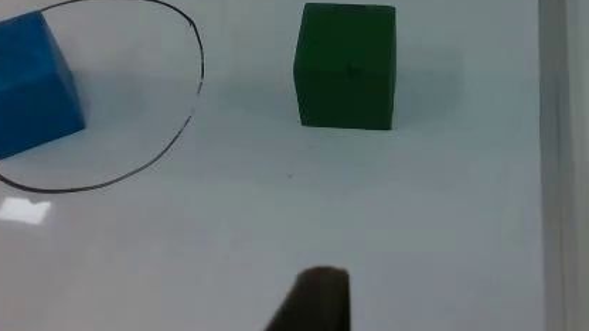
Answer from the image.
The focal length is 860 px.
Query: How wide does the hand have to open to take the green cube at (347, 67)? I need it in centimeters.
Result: About 5.1 centimeters
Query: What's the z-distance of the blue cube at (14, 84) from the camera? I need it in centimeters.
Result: About 42.8 centimeters
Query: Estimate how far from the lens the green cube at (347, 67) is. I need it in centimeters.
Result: About 42.5 centimeters
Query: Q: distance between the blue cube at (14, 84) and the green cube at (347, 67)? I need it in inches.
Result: About 6.5 inches
